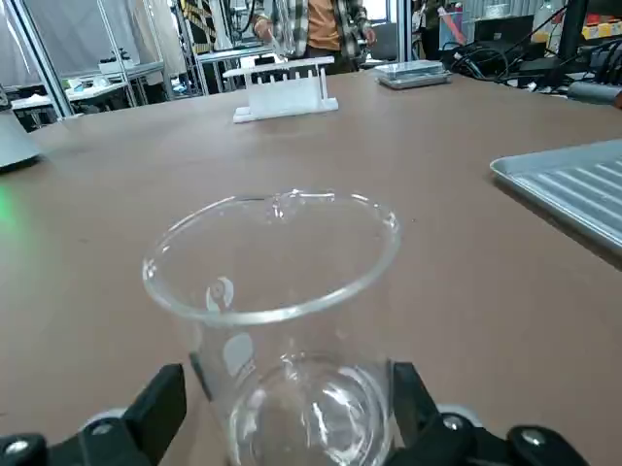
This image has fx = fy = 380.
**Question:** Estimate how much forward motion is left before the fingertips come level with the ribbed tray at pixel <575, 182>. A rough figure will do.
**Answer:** 19 cm.

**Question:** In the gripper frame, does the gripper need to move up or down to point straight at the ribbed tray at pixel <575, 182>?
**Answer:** Up.

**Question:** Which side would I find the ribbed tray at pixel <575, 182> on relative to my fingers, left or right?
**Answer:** Right.

